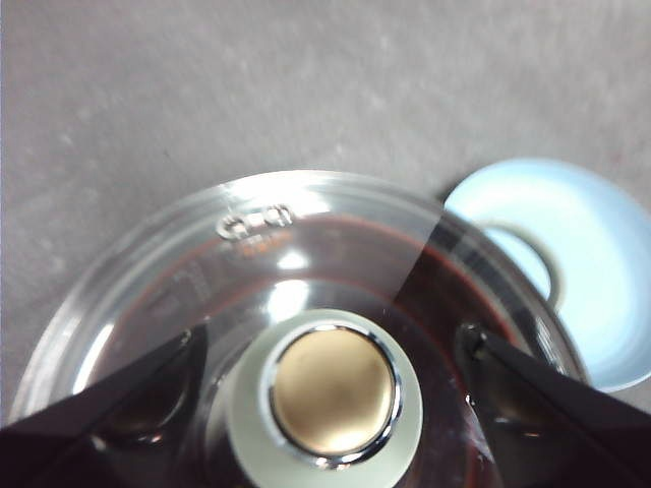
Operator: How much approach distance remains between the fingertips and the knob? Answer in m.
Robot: Approx. 0.009 metres
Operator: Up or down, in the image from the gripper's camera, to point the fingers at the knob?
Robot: Down
